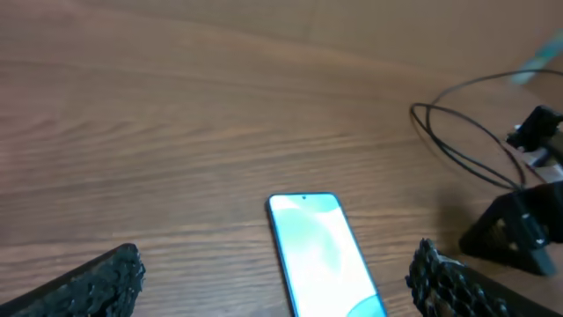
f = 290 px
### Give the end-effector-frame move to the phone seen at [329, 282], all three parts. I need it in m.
right 0.038 metres, down 0.116 metres, forward 0.091 metres

